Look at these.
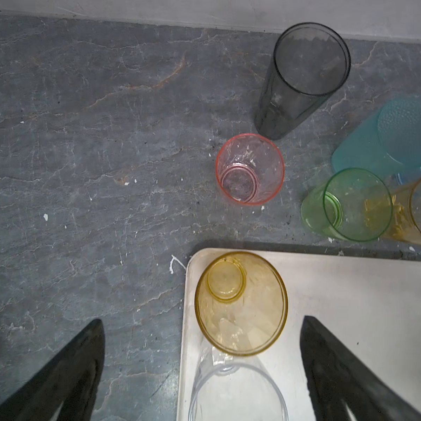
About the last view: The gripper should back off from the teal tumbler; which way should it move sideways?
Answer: left
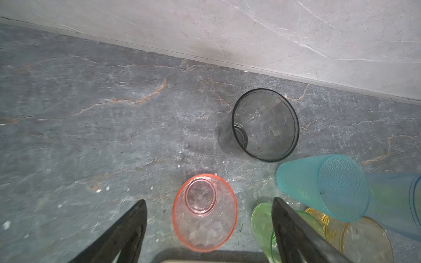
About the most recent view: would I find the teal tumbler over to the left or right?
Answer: right
